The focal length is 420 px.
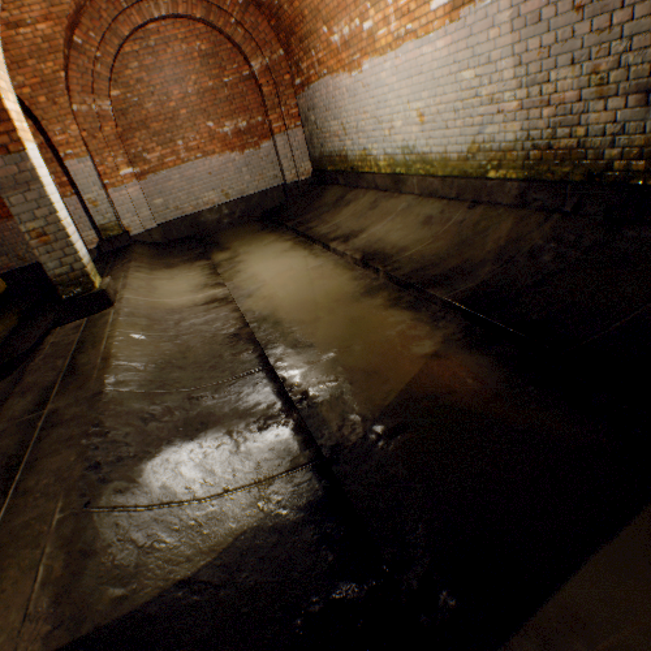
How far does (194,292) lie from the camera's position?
18.7 ft

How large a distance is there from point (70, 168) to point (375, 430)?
845 centimetres

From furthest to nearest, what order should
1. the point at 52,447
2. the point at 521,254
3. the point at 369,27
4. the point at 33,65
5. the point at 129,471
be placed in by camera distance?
the point at 33,65
the point at 369,27
the point at 521,254
the point at 52,447
the point at 129,471

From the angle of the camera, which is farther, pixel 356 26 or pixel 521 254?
pixel 356 26

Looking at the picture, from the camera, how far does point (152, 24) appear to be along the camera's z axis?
8324 mm

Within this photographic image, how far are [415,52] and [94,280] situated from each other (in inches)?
188

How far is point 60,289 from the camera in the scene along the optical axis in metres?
4.71

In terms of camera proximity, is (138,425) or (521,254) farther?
(521,254)

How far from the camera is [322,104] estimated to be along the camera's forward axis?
8.30 meters

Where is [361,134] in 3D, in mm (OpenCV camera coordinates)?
(583, -3238, 7309)

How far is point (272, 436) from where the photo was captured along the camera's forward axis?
2626mm

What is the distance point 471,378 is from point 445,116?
3682 mm

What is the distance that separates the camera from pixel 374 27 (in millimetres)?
5830

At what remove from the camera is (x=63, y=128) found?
7.73 m

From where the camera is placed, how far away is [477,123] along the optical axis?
4.79 metres

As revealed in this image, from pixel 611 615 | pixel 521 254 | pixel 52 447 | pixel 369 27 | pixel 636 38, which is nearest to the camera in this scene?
pixel 611 615

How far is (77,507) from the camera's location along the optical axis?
1945mm

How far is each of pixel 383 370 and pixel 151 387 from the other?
1.84 meters

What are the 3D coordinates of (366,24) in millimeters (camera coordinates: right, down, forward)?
(539, -4130, 5955)

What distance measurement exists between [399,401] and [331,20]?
652 cm

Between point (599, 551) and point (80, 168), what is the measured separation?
9.61 m

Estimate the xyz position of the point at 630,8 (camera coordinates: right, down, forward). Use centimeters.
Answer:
(209, -218, 311)

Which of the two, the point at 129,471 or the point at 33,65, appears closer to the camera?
the point at 129,471
